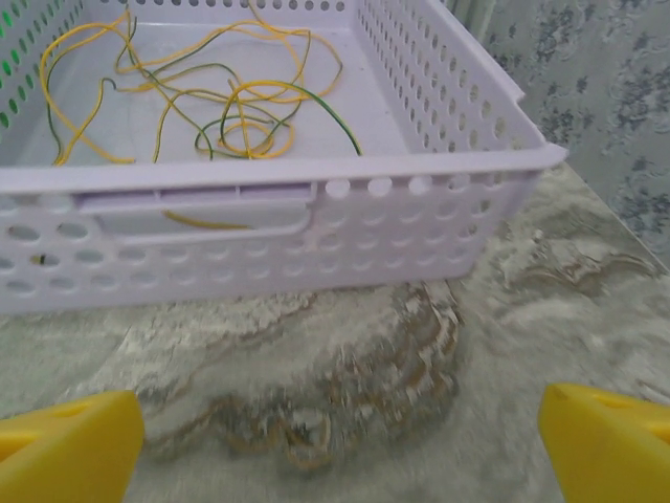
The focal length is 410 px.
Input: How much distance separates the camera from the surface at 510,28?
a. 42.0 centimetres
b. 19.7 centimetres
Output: a
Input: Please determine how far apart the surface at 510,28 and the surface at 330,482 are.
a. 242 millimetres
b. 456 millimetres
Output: b
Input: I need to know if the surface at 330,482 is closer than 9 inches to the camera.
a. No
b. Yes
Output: b
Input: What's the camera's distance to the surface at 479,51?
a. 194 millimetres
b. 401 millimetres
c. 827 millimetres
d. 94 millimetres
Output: a
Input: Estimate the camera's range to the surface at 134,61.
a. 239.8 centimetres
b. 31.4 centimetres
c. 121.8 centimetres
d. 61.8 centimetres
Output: b
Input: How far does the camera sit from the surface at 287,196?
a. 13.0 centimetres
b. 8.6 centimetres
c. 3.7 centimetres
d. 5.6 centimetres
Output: a
